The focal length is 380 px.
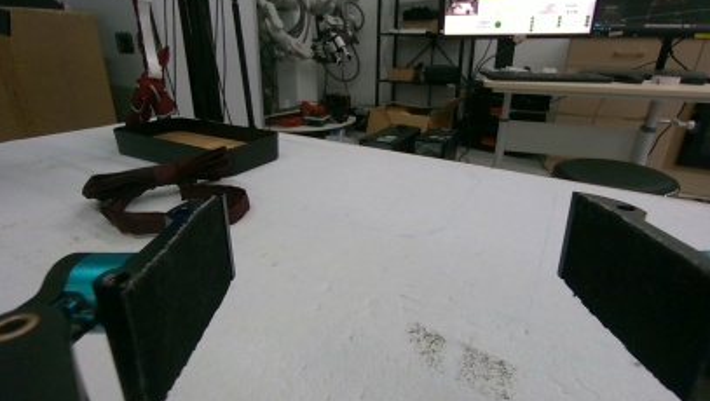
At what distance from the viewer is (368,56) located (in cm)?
330.3

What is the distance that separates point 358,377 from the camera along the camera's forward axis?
0.539ft

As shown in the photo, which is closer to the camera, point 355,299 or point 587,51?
point 355,299

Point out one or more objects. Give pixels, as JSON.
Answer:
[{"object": "bow tie", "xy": [161, 192]}]

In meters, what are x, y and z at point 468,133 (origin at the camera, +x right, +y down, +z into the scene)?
(0.842, -0.500, 2.808)

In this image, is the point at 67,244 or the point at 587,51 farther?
the point at 587,51

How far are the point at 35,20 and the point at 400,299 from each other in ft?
5.080

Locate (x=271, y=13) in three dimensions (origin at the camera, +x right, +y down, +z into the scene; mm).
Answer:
(-589, -1320, 2642)

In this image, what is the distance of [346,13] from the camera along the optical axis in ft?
10.322

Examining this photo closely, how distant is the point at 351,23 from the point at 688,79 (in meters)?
2.506

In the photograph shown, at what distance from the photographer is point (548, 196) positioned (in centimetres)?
35.3

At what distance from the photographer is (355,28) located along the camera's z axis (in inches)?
128.12

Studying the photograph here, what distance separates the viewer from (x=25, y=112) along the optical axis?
118.6cm

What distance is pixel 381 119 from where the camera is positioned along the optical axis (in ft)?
9.085

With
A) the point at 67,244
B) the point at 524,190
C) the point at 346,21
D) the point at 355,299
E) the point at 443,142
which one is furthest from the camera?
the point at 346,21

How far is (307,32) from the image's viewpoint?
2889mm

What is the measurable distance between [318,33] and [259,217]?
3.030m

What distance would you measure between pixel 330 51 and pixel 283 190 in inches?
116.00
